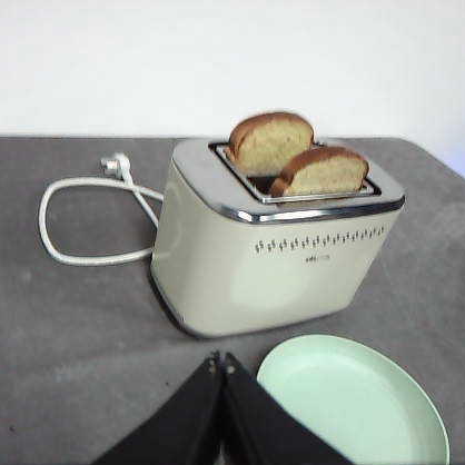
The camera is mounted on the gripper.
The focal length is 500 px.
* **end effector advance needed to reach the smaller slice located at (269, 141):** 16.8 in
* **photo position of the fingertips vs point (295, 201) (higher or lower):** lower
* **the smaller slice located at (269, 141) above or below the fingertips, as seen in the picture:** above
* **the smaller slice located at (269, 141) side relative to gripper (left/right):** right
